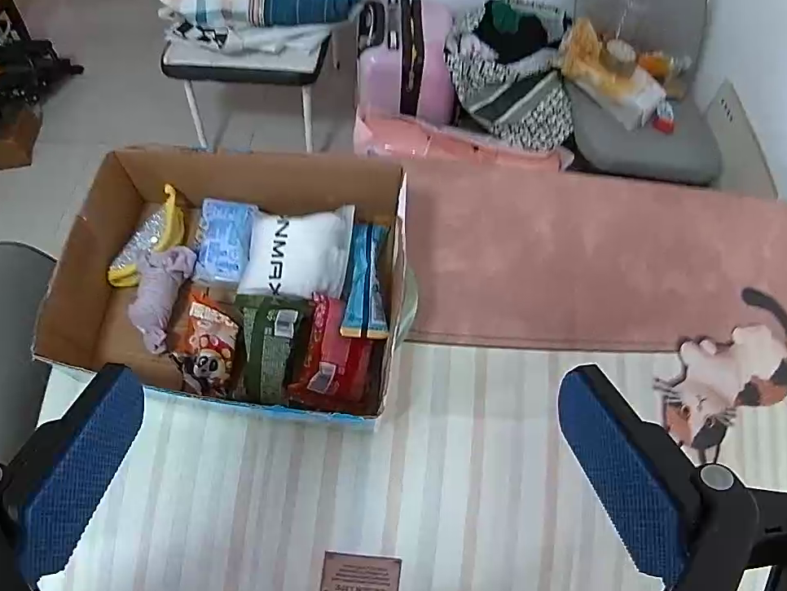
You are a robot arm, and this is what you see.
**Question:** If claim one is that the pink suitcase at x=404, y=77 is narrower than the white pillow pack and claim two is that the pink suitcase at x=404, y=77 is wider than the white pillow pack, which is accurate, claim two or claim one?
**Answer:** Claim two

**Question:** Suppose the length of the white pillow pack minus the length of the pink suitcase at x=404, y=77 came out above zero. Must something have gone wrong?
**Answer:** Yes

